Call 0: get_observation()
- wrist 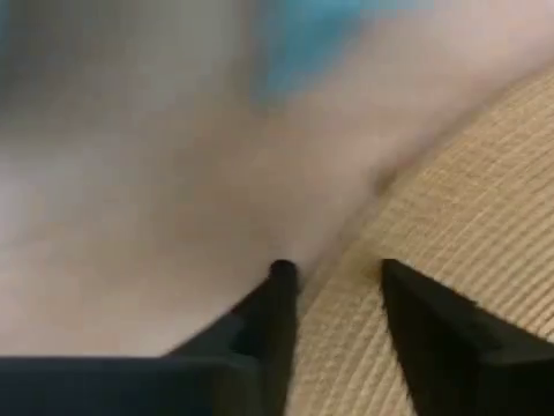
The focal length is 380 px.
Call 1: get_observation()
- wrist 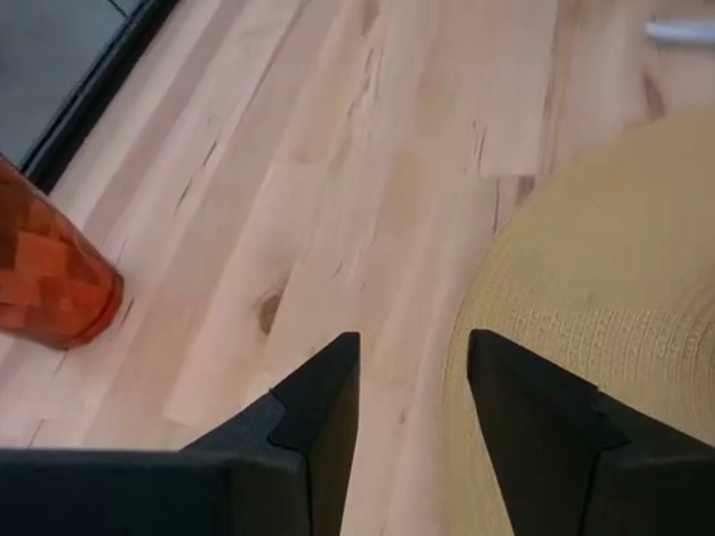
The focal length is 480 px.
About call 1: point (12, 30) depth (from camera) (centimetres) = 243
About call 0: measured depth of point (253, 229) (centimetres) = 11
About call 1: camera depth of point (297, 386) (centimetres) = 8
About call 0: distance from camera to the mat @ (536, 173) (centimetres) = 12
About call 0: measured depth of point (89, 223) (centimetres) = 10
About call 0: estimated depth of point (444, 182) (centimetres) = 11
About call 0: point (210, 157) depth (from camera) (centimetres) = 10
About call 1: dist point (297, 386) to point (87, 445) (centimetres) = 25
